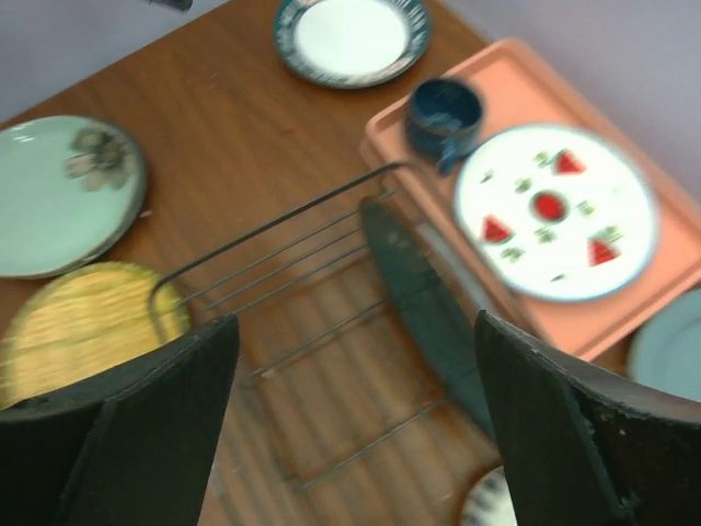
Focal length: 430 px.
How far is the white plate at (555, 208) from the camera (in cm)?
44.3
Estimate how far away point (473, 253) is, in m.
0.428
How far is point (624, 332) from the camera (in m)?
0.395
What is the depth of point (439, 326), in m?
0.365
